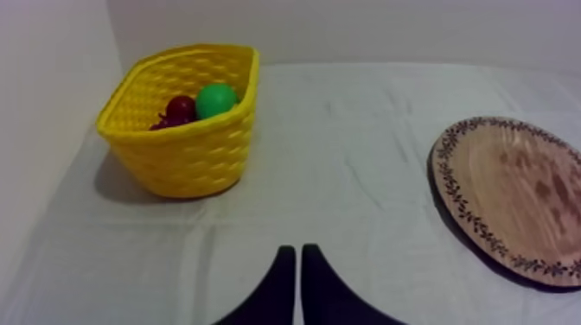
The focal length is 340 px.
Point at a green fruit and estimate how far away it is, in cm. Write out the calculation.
Position in the image: (216, 99)
Edge pixels: (196, 105), (234, 92)
Size in the image = sqrt((234 - 196)^2 + (105 - 92)^2) = 40 px
Real size ≈ 5.6 cm
Distance = focal length * real size / size in the image = 340 * 5.6 / 40 = 47.6 cm
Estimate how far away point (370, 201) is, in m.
0.367
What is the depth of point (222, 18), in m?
0.601
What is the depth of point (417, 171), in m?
0.394
